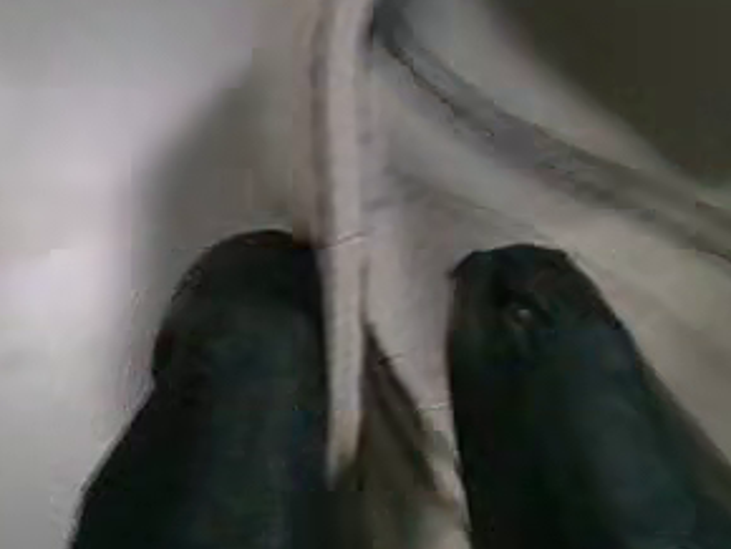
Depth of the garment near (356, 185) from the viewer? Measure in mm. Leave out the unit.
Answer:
91
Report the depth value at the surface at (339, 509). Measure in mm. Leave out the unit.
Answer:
69
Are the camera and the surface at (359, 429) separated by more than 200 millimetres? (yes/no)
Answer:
no
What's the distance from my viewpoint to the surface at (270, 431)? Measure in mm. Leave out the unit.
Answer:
69
